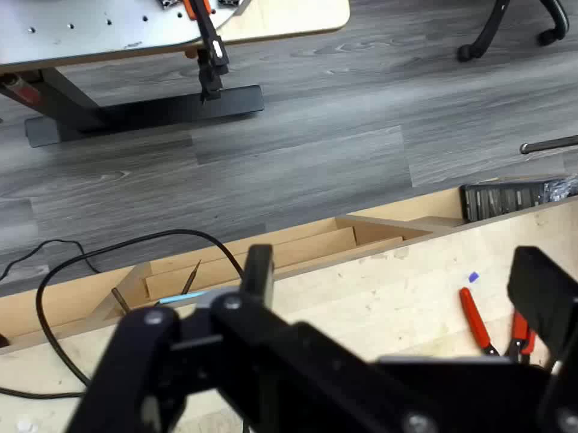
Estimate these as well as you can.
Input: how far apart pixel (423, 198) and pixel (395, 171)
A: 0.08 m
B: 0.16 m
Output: B
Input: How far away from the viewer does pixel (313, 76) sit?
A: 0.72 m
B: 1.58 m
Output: B
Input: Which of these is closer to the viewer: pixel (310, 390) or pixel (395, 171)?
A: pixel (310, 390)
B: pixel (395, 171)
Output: A
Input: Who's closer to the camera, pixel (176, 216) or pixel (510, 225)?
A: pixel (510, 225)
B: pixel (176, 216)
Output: A
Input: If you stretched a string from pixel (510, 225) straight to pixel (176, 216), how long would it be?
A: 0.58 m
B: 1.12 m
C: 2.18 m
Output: B
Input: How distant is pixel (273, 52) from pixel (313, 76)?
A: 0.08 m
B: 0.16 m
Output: B
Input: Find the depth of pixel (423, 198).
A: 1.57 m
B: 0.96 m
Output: A
